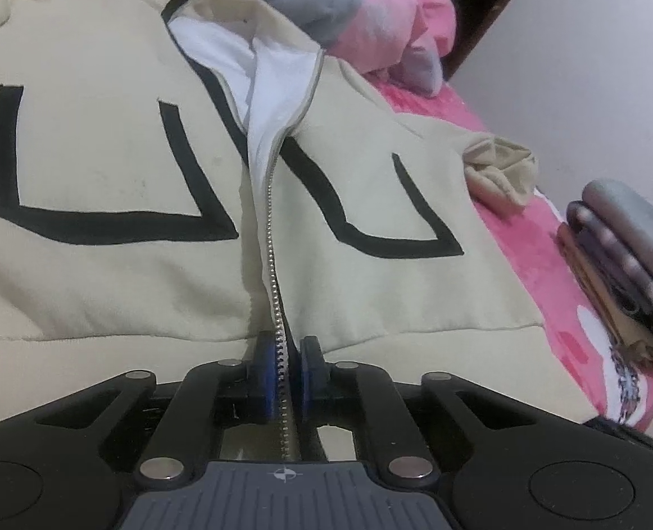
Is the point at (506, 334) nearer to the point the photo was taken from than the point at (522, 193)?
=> yes
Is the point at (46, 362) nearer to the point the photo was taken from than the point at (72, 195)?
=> yes
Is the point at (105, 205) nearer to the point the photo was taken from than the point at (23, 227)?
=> no
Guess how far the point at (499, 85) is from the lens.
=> 1783 mm
